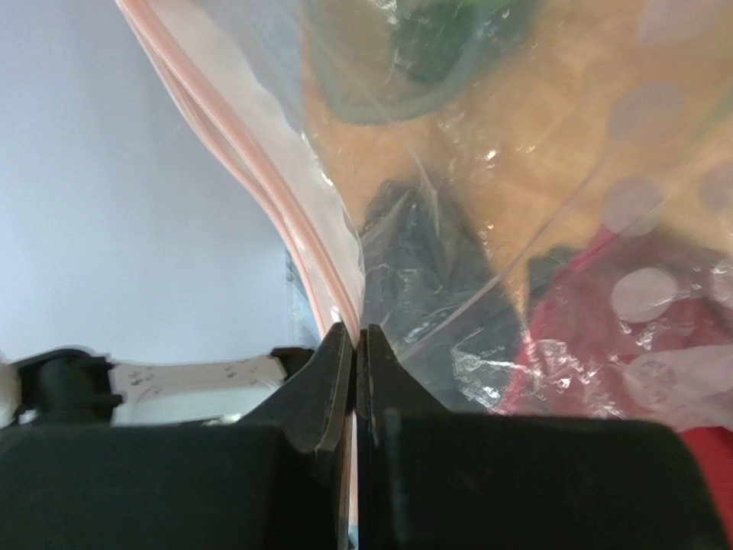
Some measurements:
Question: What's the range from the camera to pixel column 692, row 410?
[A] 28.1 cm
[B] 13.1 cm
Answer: [A] 28.1 cm

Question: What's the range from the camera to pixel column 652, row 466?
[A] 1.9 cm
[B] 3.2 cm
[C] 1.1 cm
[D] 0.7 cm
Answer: [B] 3.2 cm

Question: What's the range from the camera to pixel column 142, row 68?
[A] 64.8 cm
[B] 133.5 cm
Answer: [A] 64.8 cm

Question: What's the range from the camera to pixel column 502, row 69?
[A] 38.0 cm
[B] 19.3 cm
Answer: [A] 38.0 cm

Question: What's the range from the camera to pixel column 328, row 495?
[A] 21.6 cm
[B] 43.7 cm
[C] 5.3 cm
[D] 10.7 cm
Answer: [C] 5.3 cm

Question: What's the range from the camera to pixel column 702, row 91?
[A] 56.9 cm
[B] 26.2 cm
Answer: [B] 26.2 cm

